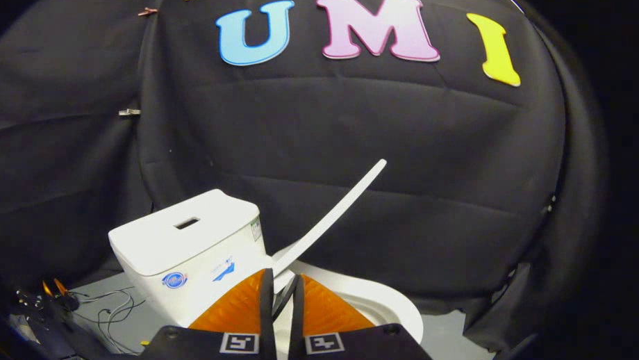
(1) Point (310, 54) — depth (cm)? Roughly is fine. Say it as you would aloud.
Solution: sixty-five centimetres
(2) How far is point (310, 54) located from point (155, 221) (cm)? Roughly is fine. Say it as you would aloud.
Solution: seventy-two centimetres
(3) If you measured from the camera, would point (453, 244) or point (160, 218) be closer?
Solution: point (160, 218)
(4) Tell me how far into the scene point (93, 147) sits, measured from the camera. Give it in cm. Roughly is fine. Say it as you would aloud.
Solution: sixty-three centimetres
(5) I'd like to know which is nearer the camera: point (155, 221) or point (379, 124).
Solution: point (155, 221)
